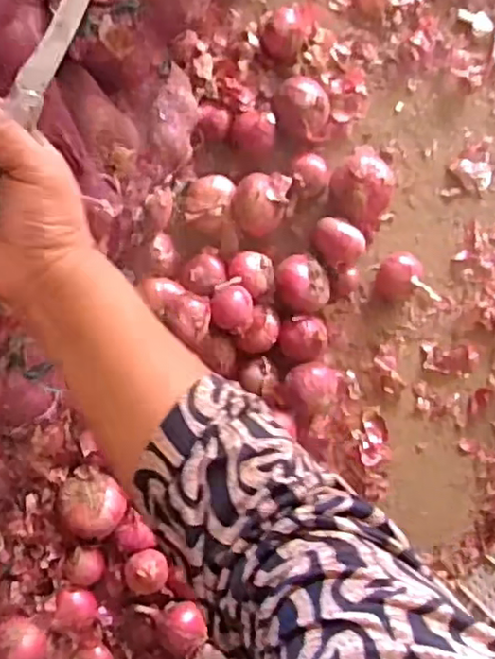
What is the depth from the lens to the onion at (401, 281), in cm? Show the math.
Edge pixels: (398, 253), (398, 303)
Actual span across the view ≈ 9.7 cm
Span in the image = 303 − 253 = 50 px
Focal length ≈ 650 px
Distance from the camera = focal length × actual span / span in the image = 650 × 9.7 / 50 = 126.1 cm
